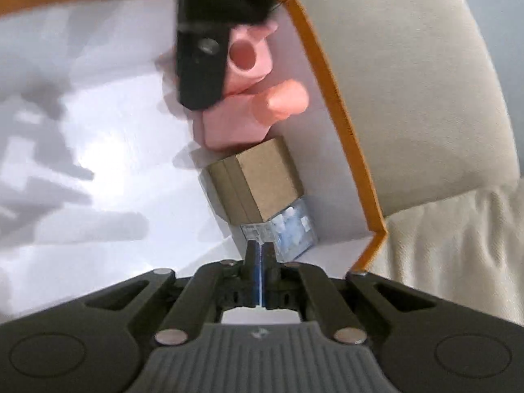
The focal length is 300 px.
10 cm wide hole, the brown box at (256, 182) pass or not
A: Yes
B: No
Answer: A: Yes
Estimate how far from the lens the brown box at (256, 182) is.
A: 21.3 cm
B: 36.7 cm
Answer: A: 21.3 cm
